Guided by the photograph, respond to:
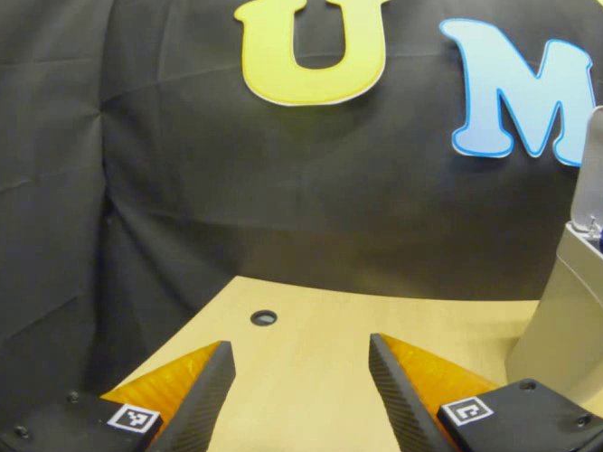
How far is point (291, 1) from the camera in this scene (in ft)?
1.503

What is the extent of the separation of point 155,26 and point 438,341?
3.718 ft

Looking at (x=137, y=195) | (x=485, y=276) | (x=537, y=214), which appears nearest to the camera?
(x=537, y=214)

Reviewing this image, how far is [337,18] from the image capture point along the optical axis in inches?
17.94

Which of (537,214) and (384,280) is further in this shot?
(384,280)

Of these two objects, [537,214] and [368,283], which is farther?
[368,283]

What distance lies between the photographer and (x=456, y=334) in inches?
19.25

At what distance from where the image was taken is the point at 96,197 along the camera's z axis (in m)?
0.716

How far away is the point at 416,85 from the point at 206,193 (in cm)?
53.9

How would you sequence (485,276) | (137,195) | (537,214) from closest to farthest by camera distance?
1. (537,214)
2. (485,276)
3. (137,195)

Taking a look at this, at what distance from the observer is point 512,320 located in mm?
495

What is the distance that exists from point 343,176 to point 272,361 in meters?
0.414

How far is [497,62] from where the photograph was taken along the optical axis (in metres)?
0.388

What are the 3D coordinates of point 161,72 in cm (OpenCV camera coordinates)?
(-36.9, -45.7, 59.7)

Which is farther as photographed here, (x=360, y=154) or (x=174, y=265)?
(x=174, y=265)

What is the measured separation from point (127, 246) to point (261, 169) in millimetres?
552

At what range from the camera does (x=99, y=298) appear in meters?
0.754

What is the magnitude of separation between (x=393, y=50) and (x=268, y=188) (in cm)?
42.8

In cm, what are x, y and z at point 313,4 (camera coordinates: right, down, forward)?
(2.9, -54.7, 45.6)

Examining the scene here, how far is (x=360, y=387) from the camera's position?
1.269ft

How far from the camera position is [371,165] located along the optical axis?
0.539 m

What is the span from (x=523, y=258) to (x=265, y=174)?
1.969 ft

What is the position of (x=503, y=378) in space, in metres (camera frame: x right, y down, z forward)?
(0.351, 0.304, 0.343)
